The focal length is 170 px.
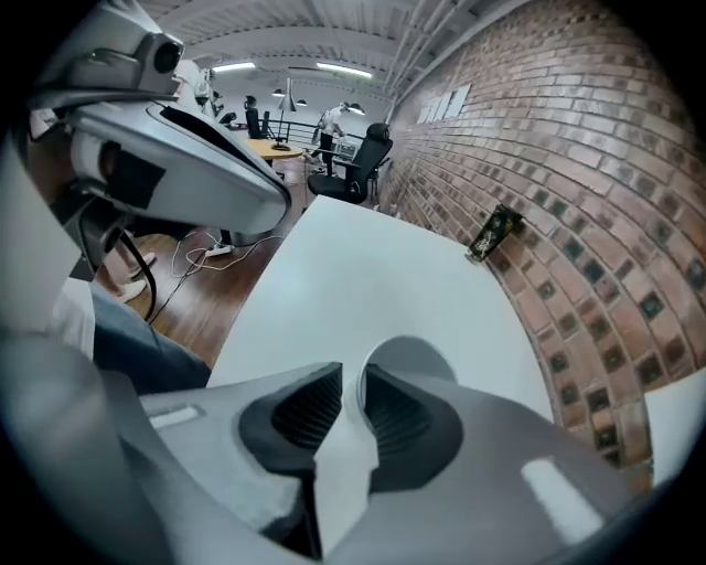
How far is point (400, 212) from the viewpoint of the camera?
1.54 meters

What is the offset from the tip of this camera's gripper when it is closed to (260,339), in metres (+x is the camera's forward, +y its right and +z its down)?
(0.062, -0.099, 0.013)

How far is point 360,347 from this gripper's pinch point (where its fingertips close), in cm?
9.6

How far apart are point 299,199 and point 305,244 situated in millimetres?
2267

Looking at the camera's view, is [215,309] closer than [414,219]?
Yes

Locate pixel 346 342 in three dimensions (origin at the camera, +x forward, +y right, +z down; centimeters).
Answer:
(19.7, -0.9, 7.5)

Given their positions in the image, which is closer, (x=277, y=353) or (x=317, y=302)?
(x=277, y=353)

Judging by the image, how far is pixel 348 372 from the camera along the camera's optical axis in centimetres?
17.3

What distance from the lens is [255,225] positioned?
0.07 metres

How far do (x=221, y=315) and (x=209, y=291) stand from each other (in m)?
0.23

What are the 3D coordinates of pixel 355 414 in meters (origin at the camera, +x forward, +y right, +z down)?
(0.144, 0.001, 0.136)

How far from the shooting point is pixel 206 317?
83.9 cm

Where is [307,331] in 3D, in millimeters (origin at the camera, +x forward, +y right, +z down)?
(192, -57, 60)

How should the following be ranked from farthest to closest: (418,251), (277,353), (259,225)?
(418,251) → (277,353) → (259,225)

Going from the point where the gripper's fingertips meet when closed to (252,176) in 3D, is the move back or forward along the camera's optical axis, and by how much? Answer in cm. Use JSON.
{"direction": "back", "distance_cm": 4.9}

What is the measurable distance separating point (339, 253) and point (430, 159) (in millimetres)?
1394

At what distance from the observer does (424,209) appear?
3.557ft

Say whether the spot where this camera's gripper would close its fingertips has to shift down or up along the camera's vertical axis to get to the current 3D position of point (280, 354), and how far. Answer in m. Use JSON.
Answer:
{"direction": "down", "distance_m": 0.027}

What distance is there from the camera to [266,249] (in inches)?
52.73

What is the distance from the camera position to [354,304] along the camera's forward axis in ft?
0.79

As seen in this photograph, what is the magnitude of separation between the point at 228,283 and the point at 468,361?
1.36 m

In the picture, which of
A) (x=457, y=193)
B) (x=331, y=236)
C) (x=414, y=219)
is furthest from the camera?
(x=414, y=219)

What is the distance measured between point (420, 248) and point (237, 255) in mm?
1404

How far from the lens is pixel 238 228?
0.07m

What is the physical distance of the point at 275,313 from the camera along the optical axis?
19.5cm

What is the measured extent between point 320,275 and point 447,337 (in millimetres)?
229

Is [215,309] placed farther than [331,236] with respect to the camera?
Yes
